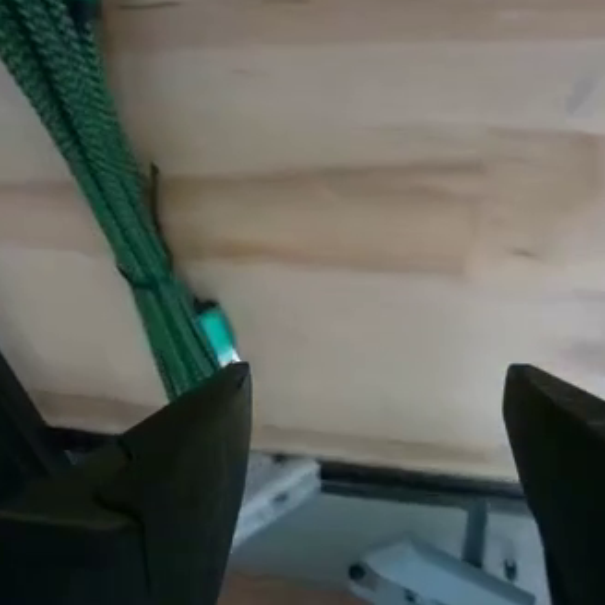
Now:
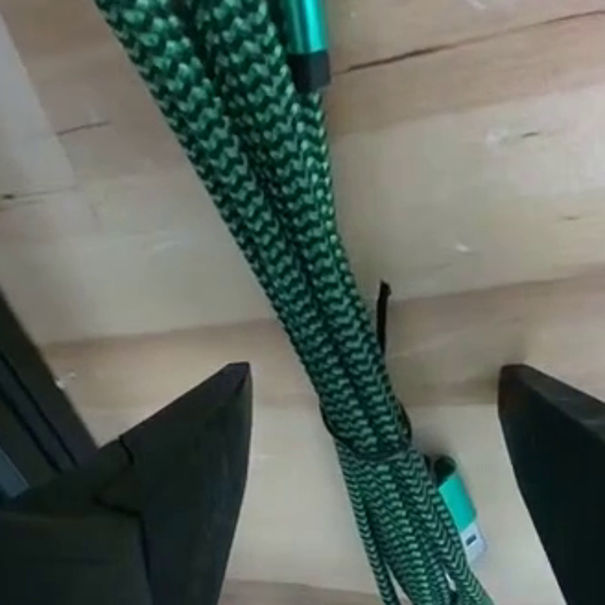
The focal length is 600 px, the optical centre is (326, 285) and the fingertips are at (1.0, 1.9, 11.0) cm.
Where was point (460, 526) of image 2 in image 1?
[219, 350]
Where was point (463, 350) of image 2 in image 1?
[214, 218]
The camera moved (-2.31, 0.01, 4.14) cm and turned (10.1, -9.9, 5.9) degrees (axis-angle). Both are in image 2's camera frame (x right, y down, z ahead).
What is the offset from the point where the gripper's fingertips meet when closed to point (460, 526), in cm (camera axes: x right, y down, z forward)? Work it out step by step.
Same point in image 1: (219, 350)
Lens distortion: small
Without the rotation = (219, 350) rotated by (-10.1, 9.9, -5.9) degrees = (335, 464)
Disparity in x = 335 − 460 = -125 px
Pixels from centre = 335 − 326 = 9 px
Depth = (focal length × move right − pixels from centre × move ahead) / disparity = (600 × (-2.31) − 9 × 4.14) / (-125) = (-1386 − 37.26) / (-125) = -1423.26 / (-125) = 11.4 cm
Right of the camera = (x − centre x) × depth / focal length = (460 − 326) × 11.4 / 600 = 2.5 cm
Down from the camera = (y − centre y) × depth / focal length = (526 − 285) × 11.4 / 600 = 4.6 cm
Offset = (right, down, depth) − fingertips = (2.5, 4.6, 11.4) − (1.0, 1.9, 11.0) = (1.5, 2.7, 0.4) cm
Between the fingers? no
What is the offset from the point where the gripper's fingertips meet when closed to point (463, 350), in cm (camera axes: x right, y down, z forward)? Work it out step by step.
Same point in image 1: (214, 218)
Lens distortion: small
Without the rotation = (214, 218) rotated by (-10.1, 9.9, -5.9) degrees = (318, 331)
Disparity in x = 318 − 463 = -145 px
Pixels from centre = 318 − 326 = -8 px
Depth = (focal length × move right − pixels from centre × move ahead) / disparity = (600 × (-2.31) − (-8) × 4.14) / (-145) = (-1386 − (-33.12)) / (-145) = -1352.88 / (-145) = 9.3 cm
Right of the camera = (x − centre x) × depth / focal length = (463 − 326) × 9.3 / 600 = 2.1 cm
Down from the camera = (y − centre y) × depth / focal length = (350 − 285) × 9.3 / 600 = 1.0 cm
Offset = (right, down, depth) − fingertips = (2.1, 1.0, 9.3) − (1.0, 1.9, 11.0) = (1.1, -0.9, -1.7) cm
Between the fingers? maybe
